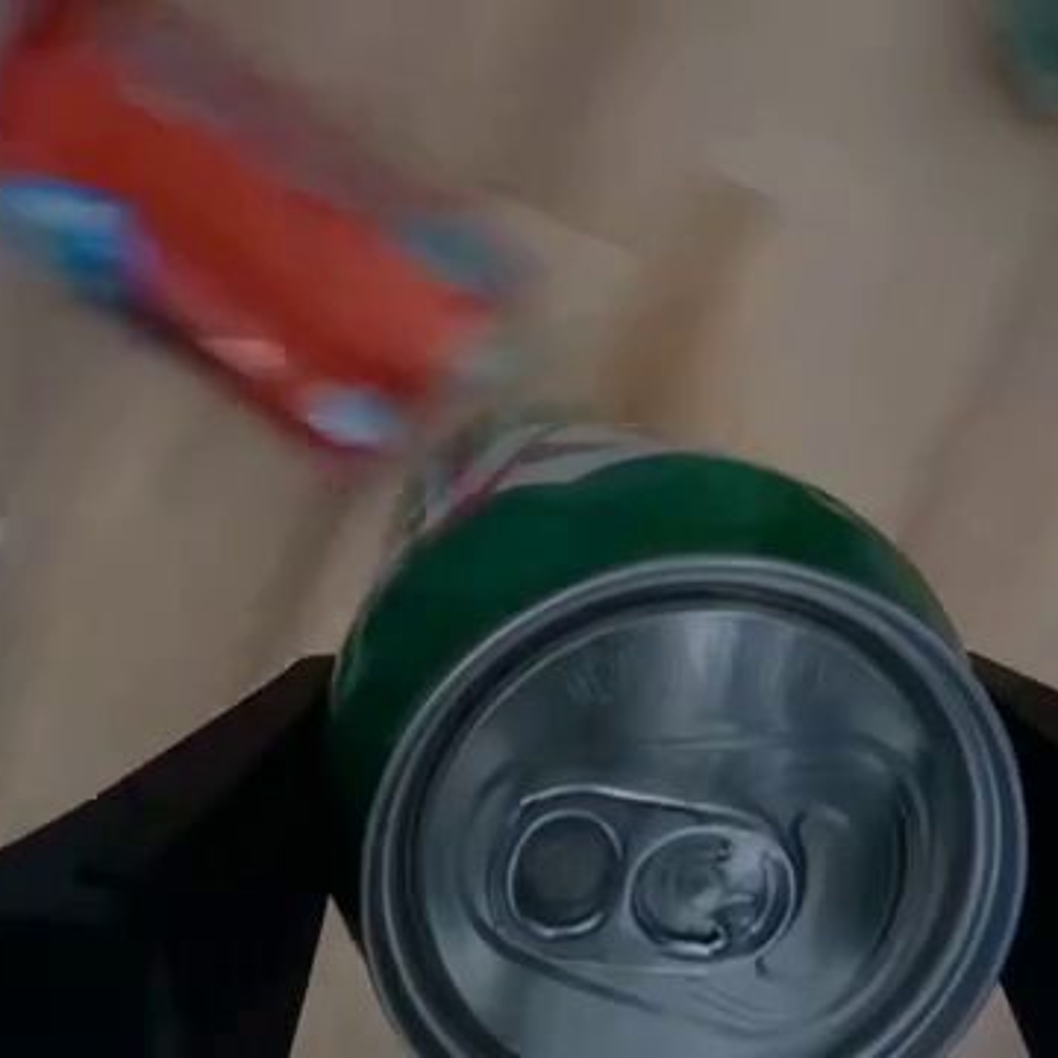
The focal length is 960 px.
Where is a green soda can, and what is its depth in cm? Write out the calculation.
Position in the image: (674, 762)
Endpoints: (330, 737), (1003, 737)
Apparent span = 1003 - 330 = 673 px
True span ~ 5.8 cm
Depth = focal length * true span / apparent span = 960 * 5.8 / 673 = 8.3 cm
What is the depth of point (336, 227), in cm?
18.5
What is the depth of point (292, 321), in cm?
18.7
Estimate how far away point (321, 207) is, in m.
0.185
